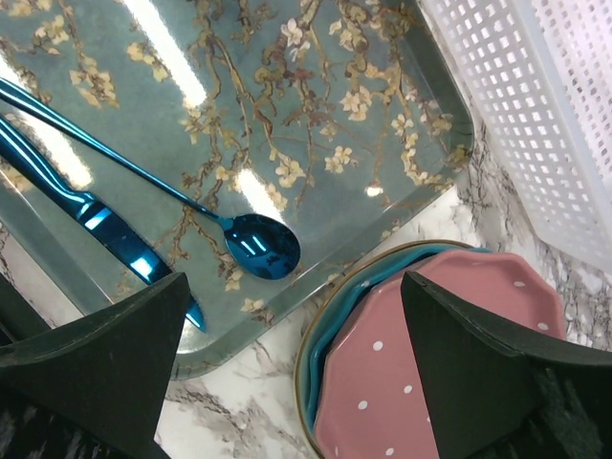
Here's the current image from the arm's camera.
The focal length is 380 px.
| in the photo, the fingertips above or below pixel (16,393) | above |
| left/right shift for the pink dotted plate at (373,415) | 2 in right |
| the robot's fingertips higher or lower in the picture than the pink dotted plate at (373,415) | higher |
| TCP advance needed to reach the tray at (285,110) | 6 in |
